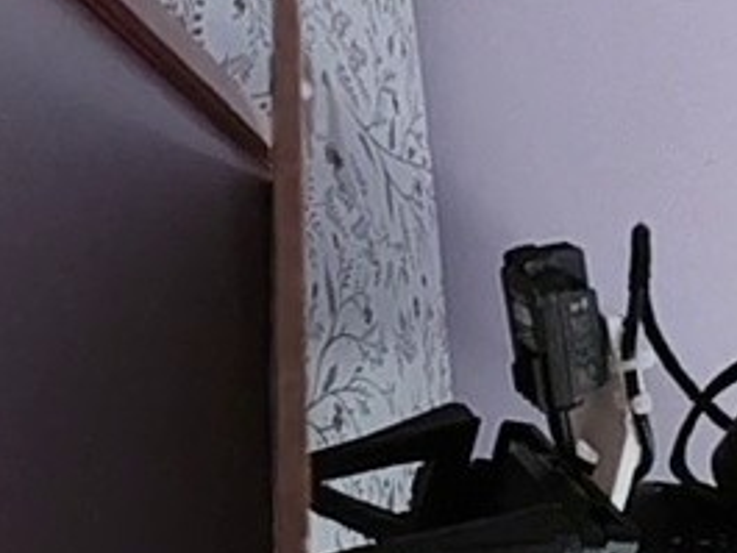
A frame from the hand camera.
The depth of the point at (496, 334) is 0.803 m.
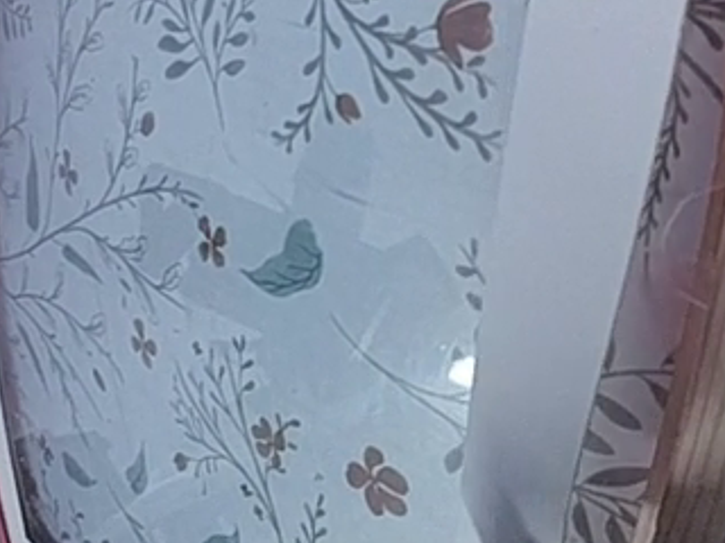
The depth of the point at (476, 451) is 0.128 m.
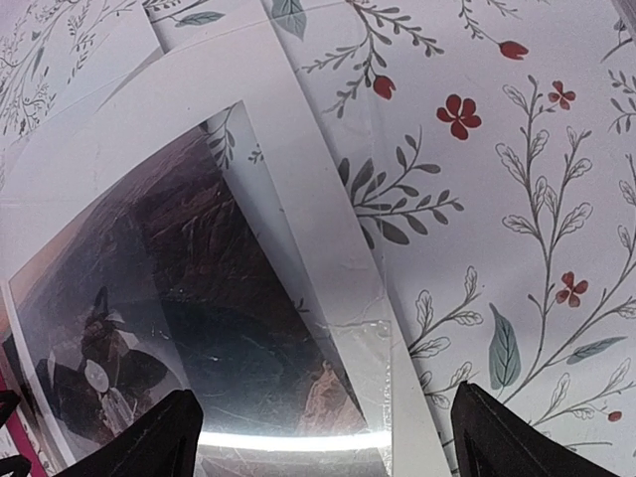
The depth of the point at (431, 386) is 0.118 m.
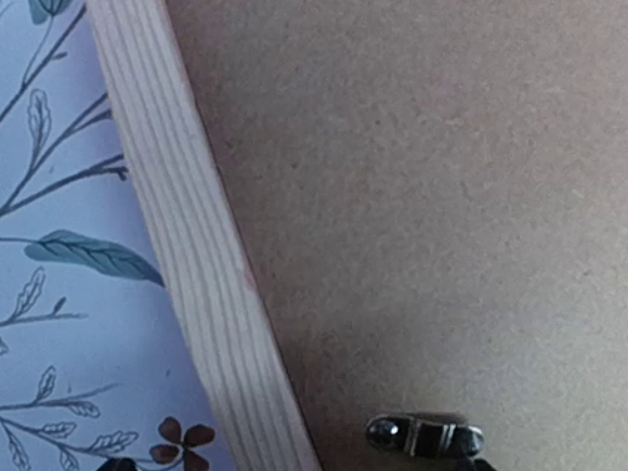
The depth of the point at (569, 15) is 0.095 m.
